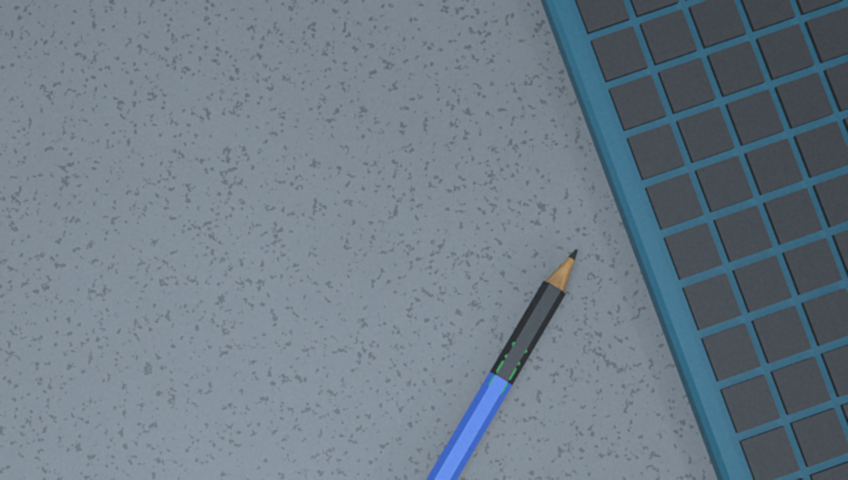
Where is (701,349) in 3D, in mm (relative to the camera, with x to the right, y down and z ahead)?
(98, 39, 451)

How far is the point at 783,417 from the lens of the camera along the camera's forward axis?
1.469 ft

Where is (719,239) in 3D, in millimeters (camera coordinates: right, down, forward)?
(106, 0, 455)

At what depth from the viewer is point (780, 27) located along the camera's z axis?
0.464 meters

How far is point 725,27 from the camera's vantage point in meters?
0.461

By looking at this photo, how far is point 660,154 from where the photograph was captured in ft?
1.495

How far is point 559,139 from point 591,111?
1.8cm

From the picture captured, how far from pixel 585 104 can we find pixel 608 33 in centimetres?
2.7

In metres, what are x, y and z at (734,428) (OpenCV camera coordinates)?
(0.109, 0.066, 0.447)

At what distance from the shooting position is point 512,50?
0.478 meters

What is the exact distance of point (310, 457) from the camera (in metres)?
0.460

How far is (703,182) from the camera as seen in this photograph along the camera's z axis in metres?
0.454

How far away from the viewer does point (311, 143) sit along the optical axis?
0.474 m

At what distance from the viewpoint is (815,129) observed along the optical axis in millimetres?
457

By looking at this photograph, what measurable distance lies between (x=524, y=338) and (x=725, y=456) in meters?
0.081

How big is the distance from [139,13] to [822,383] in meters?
0.283

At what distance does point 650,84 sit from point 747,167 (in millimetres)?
46

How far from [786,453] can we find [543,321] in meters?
0.096
